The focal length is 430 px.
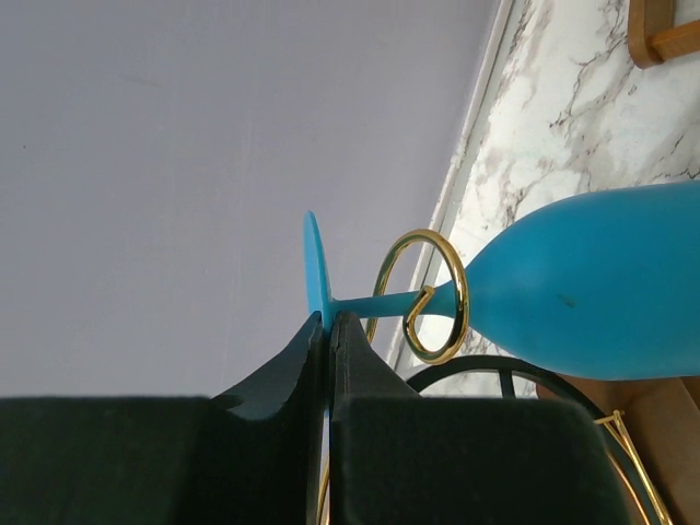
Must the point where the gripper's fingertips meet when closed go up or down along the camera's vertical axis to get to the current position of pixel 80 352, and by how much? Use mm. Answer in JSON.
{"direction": "down", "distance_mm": 64}

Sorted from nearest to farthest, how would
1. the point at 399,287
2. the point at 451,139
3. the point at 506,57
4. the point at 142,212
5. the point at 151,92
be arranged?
the point at 151,92
the point at 142,212
the point at 506,57
the point at 451,139
the point at 399,287

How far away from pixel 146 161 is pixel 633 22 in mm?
386

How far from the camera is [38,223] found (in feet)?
1.140

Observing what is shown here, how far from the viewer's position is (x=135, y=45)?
322 mm

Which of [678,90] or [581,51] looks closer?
[678,90]

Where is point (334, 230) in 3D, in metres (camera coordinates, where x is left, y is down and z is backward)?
(0.022, -0.043, -0.484)

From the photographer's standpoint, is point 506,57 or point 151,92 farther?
point 506,57

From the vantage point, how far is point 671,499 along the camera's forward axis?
11.90 inches

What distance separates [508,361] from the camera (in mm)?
292

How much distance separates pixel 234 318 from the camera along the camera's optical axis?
47.8cm

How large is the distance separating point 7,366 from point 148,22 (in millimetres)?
327

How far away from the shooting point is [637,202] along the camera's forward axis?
159 millimetres

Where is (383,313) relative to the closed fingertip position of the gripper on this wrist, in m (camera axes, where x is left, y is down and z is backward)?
(-0.018, -0.002, -0.011)

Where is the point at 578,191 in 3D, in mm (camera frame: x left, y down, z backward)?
(-194, -66, -369)

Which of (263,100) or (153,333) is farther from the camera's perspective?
(153,333)

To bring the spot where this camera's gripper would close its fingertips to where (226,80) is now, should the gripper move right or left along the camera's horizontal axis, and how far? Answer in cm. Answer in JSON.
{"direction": "left", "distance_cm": 10.1}

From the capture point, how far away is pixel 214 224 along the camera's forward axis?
0.416 m

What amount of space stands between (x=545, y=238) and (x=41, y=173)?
0.367 m

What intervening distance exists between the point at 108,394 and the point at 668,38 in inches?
22.56

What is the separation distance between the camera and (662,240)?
0.481ft

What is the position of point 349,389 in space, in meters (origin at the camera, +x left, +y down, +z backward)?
(0.001, 0.023, -0.080)

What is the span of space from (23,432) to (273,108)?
39.5cm

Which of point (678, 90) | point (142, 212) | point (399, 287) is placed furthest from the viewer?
point (399, 287)

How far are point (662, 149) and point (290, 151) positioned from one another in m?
0.308

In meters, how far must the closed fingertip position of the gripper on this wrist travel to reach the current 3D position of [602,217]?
0.105

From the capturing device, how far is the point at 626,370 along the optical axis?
0.511ft
